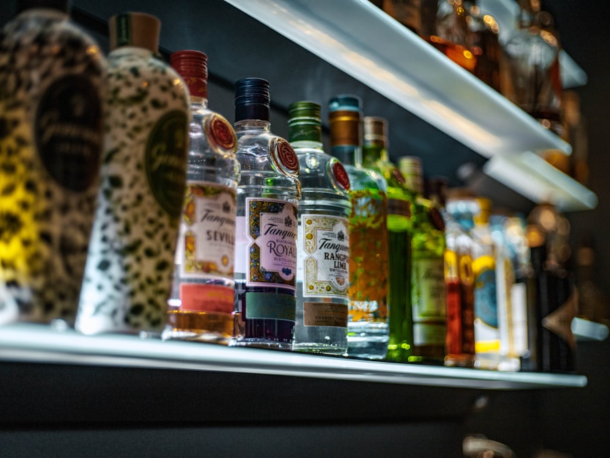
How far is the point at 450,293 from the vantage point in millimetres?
1380

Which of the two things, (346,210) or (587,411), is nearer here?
(346,210)

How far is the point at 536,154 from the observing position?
2.02m

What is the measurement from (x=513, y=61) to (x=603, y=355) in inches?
37.6

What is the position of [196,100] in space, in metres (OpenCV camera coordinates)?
(-0.12, -0.15, 0.83)

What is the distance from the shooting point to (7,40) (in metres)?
0.54

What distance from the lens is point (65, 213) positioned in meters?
0.53

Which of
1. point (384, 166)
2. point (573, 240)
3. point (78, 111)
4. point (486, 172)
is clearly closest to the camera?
point (78, 111)

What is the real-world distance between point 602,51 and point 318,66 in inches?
63.6

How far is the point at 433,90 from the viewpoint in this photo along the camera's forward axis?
4.42ft

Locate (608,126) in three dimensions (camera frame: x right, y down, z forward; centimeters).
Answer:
(99, -34, 241)

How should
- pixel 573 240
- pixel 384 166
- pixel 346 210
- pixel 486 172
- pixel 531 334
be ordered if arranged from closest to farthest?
pixel 346 210 < pixel 384 166 < pixel 531 334 < pixel 486 172 < pixel 573 240

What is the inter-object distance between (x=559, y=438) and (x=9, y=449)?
6.06 feet

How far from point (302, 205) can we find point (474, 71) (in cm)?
67

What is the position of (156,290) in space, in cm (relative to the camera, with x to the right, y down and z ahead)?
(-12, 5, 59)

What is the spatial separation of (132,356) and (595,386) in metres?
1.97

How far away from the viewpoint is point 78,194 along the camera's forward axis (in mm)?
535

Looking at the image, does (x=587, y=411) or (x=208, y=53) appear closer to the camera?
(x=208, y=53)

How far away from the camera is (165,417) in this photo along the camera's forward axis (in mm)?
999

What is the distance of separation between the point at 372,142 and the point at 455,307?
1.17 feet

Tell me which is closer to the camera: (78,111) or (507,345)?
(78,111)

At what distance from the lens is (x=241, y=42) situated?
1.06 metres

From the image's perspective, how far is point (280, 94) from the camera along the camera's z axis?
49.8 inches
